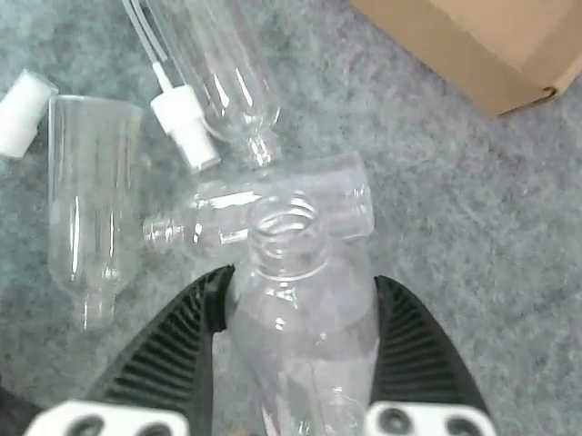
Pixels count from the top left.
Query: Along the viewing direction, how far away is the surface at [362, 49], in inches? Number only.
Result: 8.9
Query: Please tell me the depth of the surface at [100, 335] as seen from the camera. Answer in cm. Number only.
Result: 24.3
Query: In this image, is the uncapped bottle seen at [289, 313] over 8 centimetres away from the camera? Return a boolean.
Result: True
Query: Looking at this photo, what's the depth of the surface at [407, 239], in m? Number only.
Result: 0.234
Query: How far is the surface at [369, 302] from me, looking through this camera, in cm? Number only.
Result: 11.7
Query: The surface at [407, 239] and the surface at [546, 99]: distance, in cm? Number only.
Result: 9.5
